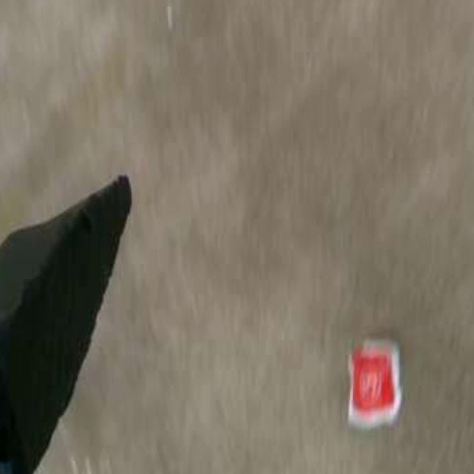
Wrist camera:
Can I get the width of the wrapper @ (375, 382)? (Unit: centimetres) Best guess: 4.0 centimetres.
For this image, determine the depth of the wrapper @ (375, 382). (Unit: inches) 14.7 inches, roughly.
